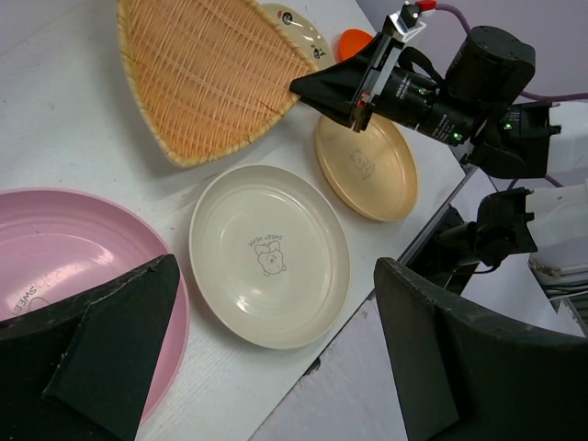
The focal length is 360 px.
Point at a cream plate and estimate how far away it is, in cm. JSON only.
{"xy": [270, 253], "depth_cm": 39.7}
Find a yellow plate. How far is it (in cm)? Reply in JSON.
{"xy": [368, 167], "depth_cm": 54.4}
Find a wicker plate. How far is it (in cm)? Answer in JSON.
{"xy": [211, 68], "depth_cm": 39.9}
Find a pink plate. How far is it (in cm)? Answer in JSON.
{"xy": [68, 241], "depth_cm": 29.3}
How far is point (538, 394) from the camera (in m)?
0.06
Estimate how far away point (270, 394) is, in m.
0.35
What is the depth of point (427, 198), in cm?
61.8
